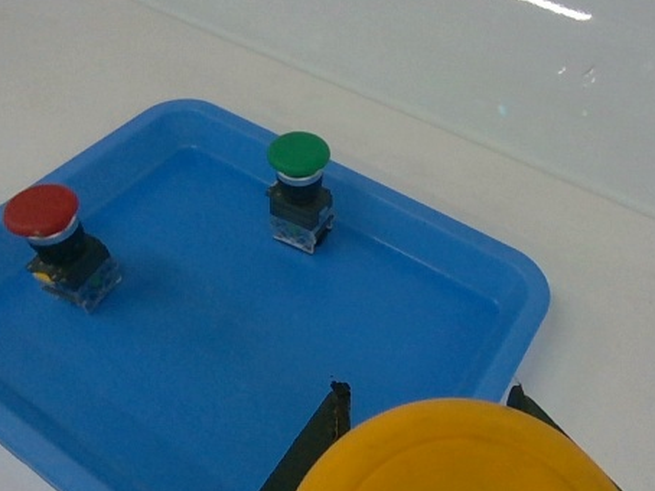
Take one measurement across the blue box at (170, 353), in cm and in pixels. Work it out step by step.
Real size ≈ 27.0 cm
Edge pixels: (15, 455), (408, 199)
Size in the image = √((408 − 15)² + (455 − 199)²) = 469 px
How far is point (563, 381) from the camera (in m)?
0.353
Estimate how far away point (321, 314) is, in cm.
36.9
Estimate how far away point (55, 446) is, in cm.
27.7
